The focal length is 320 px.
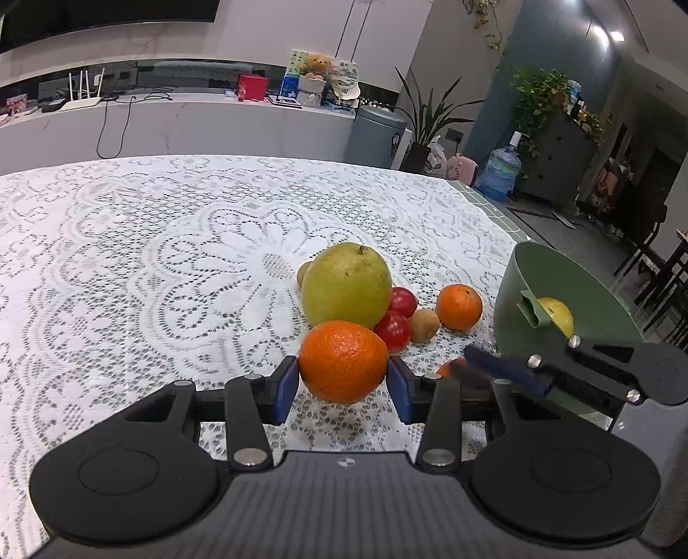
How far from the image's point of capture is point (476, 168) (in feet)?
6.503

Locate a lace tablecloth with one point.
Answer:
(129,258)

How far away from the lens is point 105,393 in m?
0.147

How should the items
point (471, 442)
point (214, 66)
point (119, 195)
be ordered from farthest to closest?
1. point (214, 66)
2. point (119, 195)
3. point (471, 442)

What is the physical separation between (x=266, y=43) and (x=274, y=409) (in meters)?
1.761

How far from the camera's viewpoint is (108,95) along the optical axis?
3.299 feet

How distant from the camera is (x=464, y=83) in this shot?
1822 mm

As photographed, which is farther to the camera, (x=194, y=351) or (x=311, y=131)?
(x=311, y=131)

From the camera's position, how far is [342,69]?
1.477m

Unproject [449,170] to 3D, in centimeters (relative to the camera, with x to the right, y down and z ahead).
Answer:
(73.6, -82.2, 207.7)

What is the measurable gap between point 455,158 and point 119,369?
90.02 inches

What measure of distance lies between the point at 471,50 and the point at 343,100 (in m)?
1.082

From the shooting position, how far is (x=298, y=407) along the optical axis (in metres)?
0.187

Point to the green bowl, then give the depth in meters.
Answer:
[602,293], 0.293 meters

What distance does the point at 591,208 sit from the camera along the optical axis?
3.601m

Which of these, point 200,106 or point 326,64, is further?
point 326,64

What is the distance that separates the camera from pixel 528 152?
7.154 ft

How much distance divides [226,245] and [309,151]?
1402 mm

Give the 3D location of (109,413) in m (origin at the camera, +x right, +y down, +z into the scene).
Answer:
(-0.138, 0.074, 0.140)
